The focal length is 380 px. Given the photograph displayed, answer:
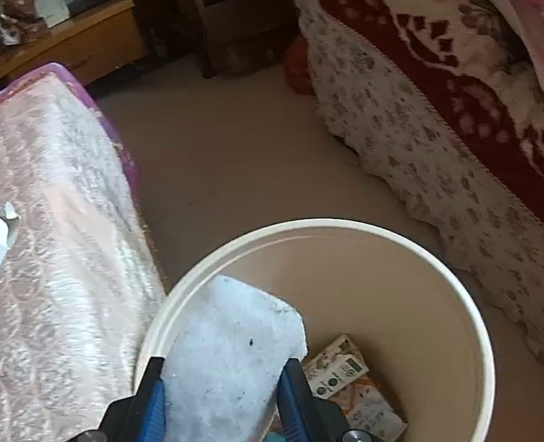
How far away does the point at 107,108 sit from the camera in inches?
56.32

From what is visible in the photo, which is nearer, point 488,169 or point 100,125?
point 488,169

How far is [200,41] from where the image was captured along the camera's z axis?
1307 mm

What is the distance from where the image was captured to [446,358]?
28.4 cm

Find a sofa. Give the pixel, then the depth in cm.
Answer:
(492, 109), 40.2 cm

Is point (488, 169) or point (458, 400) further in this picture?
point (488, 169)

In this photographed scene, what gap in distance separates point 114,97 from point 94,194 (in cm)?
129.5

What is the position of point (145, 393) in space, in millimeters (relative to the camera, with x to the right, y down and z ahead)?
(-32, 44, 87)

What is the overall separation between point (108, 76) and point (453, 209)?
1.514 meters

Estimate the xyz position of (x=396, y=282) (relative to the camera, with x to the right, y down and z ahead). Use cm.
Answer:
(11.2, 5.2, 32.6)

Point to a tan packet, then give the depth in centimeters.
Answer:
[355,388], 41.4 centimeters

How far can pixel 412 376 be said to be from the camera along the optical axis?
14.35 inches

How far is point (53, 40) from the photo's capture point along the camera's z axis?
1.138 meters

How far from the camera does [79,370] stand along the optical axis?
0.180 m

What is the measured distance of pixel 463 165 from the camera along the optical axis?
50.8 centimetres

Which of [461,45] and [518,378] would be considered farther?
[518,378]

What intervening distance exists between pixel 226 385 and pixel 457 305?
0.232m

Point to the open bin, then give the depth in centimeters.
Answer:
(470, 314), 25.2 centimeters

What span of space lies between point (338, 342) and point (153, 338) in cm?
23.6

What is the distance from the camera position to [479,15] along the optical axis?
1.368 feet

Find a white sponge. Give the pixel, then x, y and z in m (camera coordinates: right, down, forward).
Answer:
(228, 376), at (-0.011, 0.042, 0.098)
